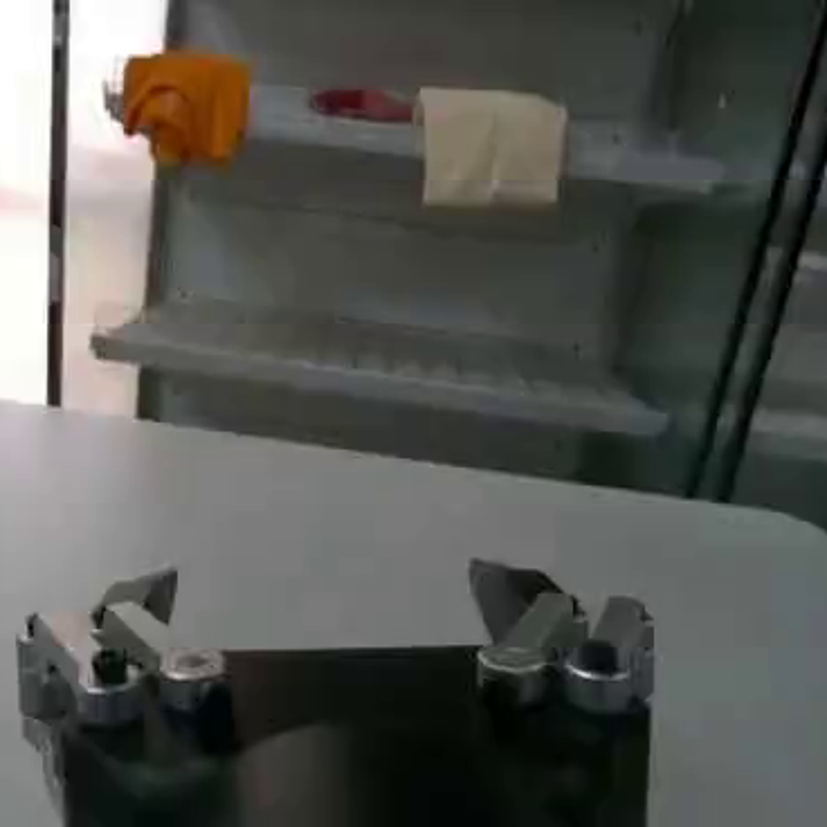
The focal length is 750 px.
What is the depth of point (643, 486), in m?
1.218
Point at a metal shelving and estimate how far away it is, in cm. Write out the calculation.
Position in the image: (475, 374)
Edge pixels: (124, 325), (636, 398)
Apparent size = sqrt((636 - 124)**2 + (398 - 325)**2) = 517 px
Actual size ~ 85.7 cm
Distance from the camera = focal length * actual size / apparent size = 750 * 85.7 / 517 = 124.3 cm
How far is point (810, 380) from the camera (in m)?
1.413
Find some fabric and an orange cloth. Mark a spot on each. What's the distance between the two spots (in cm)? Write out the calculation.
Fabric: at (495, 133), depth ~ 103.6 cm
Orange cloth: at (185, 86), depth ~ 105.3 cm
Gap across the image ~ 44.2 cm
Depth gap = 105.3 - 103.6 = 1.7 cm
Total distance = sqrt(gap across the image**2 + depth gap**2) = sqrt(44.2**2 + 1.7**2) = 44.2 cm
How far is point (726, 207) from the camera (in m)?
1.052
